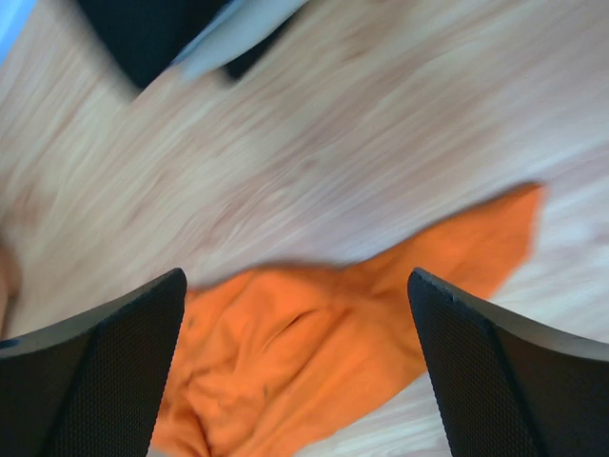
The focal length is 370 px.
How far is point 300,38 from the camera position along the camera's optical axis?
0.31 m

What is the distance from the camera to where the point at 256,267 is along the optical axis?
0.39 m

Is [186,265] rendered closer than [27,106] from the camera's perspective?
Yes

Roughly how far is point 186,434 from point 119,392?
0.44 meters

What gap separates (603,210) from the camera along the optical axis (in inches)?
10.16

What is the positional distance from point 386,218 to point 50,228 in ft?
1.51

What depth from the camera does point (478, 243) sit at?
0.941 feet

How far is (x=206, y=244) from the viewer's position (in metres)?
0.41

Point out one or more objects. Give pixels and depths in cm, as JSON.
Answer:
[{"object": "orange t-shirt", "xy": [314, 363], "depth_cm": 35.8}]

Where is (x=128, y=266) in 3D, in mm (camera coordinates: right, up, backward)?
(-216, -50, -463)

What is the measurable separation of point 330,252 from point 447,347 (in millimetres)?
239

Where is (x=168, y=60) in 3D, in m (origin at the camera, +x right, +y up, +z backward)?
(-0.085, 0.108, -0.237)

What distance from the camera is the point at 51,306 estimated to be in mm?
551

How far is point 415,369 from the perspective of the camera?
13.31 inches

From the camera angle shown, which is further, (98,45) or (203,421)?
(203,421)

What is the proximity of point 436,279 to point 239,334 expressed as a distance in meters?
0.31

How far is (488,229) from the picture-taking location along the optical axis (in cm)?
28.2

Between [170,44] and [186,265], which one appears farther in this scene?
[186,265]
